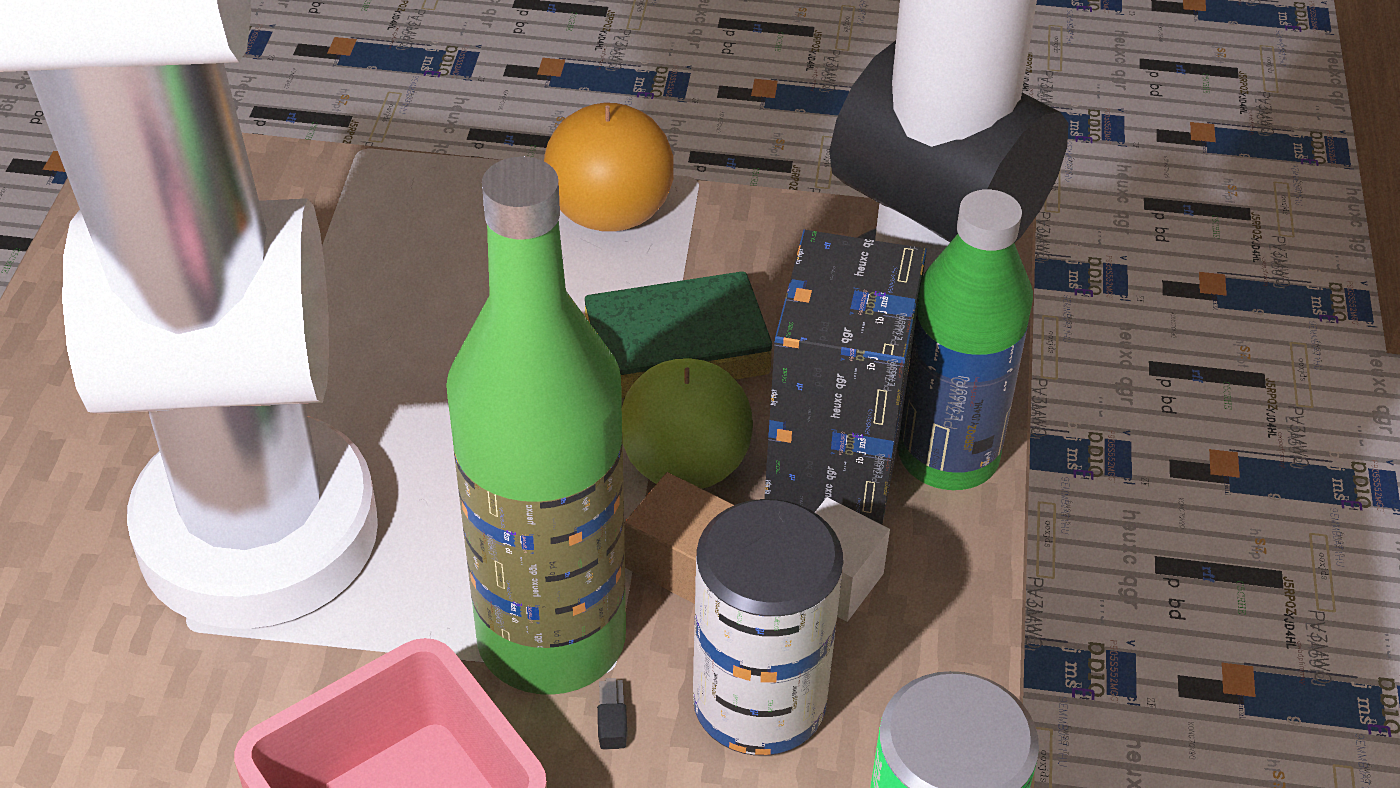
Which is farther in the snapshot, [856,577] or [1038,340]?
[1038,340]

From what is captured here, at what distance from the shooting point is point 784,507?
86.7 cm

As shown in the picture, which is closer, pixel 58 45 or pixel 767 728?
pixel 58 45

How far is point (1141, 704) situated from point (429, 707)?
3.532 feet

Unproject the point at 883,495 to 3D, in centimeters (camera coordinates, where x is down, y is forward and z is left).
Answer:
(5.3, 99.4, -9.6)

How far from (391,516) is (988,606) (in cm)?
31.9

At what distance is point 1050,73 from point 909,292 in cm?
162.1

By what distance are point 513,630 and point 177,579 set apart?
17.6 cm

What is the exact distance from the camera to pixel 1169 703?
5.990 ft

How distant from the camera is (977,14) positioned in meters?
0.914

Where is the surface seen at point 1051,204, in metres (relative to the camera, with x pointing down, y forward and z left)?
(-0.231, 2.313, -0.428)

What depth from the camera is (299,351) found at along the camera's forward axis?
2.766ft

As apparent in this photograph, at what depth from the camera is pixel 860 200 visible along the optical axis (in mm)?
1195

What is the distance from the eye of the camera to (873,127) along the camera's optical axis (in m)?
0.997

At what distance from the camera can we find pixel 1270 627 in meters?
1.889

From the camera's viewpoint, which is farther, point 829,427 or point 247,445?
point 829,427

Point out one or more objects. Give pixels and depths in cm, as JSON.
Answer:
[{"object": "can", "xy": [765, 625], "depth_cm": 83.6}, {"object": "sponge", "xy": [683, 326], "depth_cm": 107.9}]

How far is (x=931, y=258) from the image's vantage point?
1.036 meters
